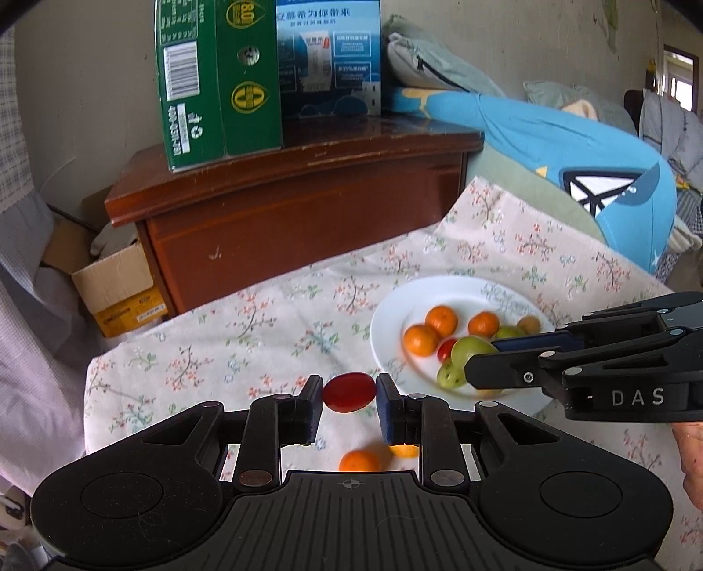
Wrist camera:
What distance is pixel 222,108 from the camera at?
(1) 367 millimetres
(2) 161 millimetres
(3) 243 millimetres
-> (3)
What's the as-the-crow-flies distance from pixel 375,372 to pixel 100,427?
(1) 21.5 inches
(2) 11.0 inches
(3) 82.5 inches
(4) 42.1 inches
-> (2)
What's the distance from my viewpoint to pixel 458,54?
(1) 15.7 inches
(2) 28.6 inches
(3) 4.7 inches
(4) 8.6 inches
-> (2)
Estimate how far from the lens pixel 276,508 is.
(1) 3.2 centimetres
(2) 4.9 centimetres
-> (2)
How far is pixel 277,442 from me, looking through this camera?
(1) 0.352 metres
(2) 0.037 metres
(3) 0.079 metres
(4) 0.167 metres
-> (3)
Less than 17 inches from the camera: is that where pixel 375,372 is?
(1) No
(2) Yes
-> (2)
